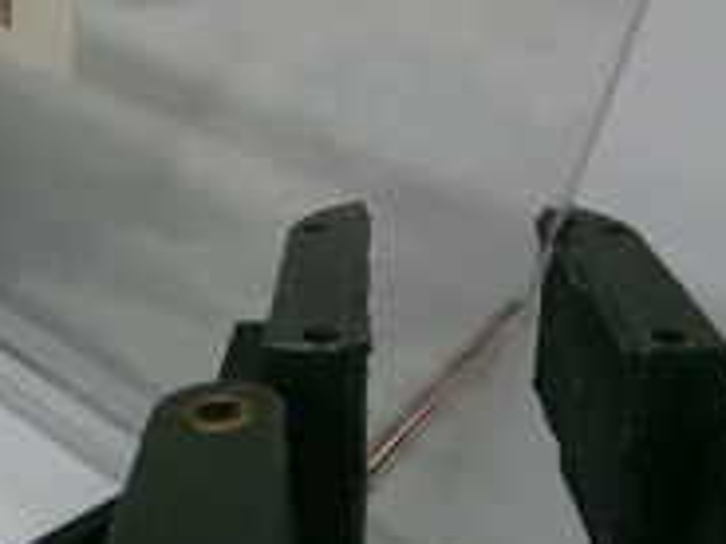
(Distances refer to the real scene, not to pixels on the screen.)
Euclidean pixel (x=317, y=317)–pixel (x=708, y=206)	13.4 centimetres
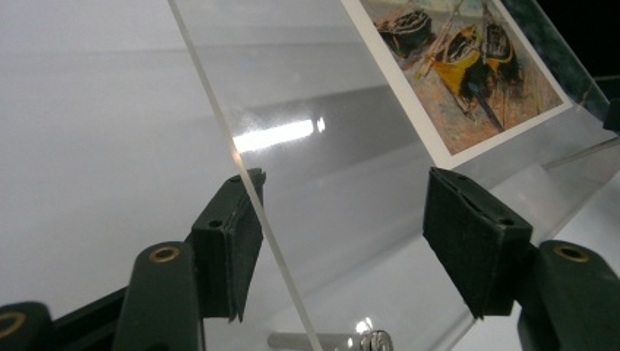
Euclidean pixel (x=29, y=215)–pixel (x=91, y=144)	4.3 centimetres
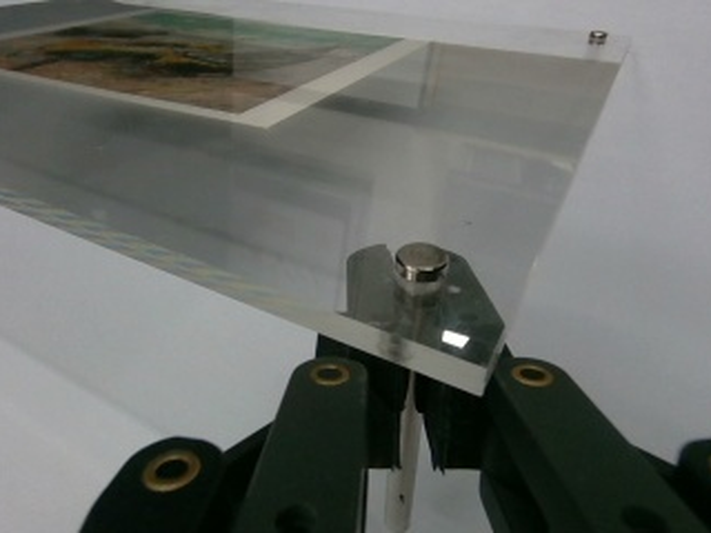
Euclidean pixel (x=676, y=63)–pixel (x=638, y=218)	10.6 centimetres
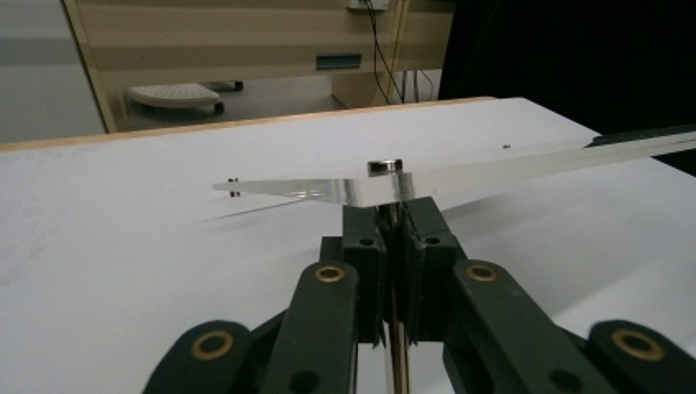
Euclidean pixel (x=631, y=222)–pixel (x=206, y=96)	176.5 centimetres
